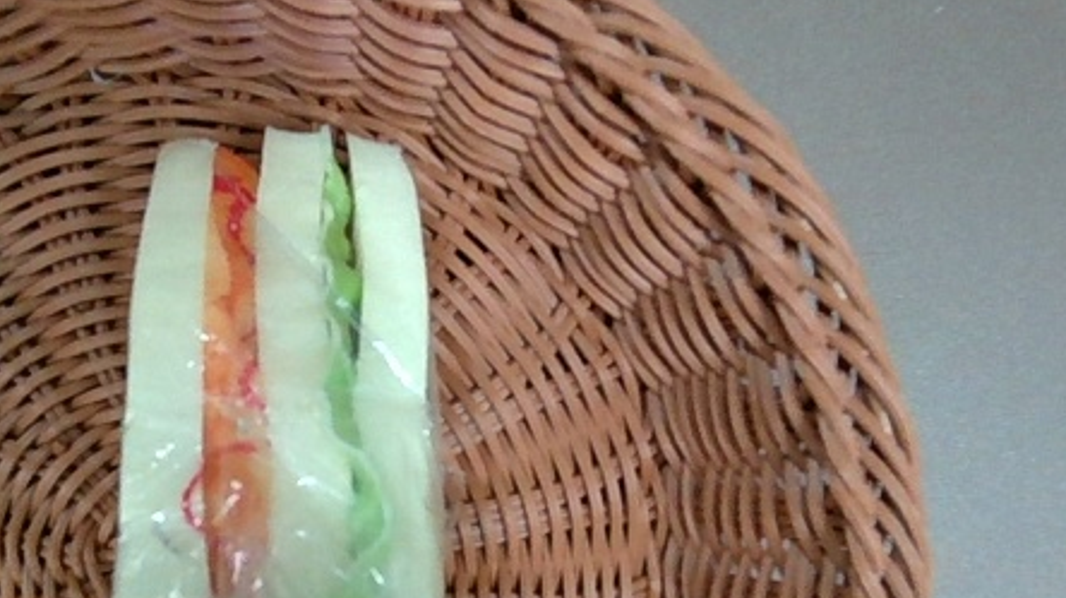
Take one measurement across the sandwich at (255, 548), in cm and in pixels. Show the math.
Real size ~ 4.4 cm
Edges: (118, 548), (440, 548)
Apparent size = 440 - 118 = 322 px
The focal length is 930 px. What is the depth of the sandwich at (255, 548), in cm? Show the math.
Depth = focal length * real size / apparent size = 930 * 4.4 / 322 = 12.7 cm
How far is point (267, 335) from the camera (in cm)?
13.9
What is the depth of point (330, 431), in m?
0.135
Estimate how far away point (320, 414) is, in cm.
13.5
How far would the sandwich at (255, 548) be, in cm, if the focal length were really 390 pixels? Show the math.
Depth = focal length * real size / apparent size = 390 * 4.4 / 322 = 5.3 cm
